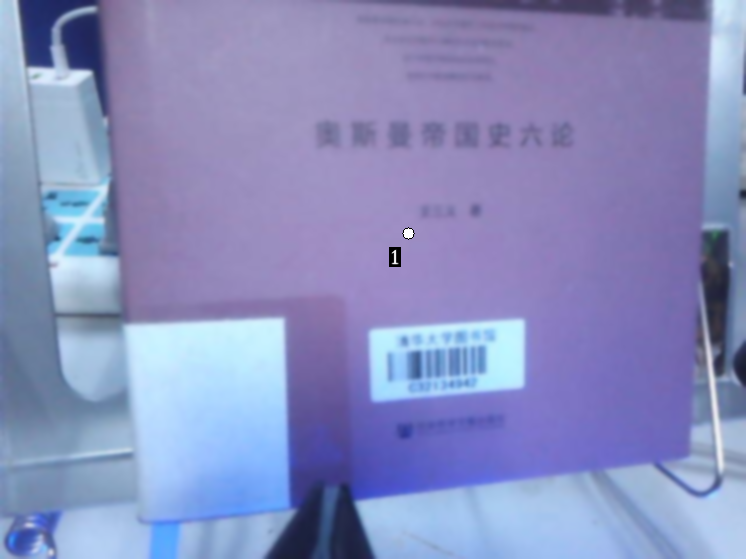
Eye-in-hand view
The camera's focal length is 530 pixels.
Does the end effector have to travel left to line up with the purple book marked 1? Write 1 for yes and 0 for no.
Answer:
0
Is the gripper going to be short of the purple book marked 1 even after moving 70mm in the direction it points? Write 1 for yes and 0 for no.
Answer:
0
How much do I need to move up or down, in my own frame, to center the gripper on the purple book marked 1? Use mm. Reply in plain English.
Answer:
Roughly 28mm up.
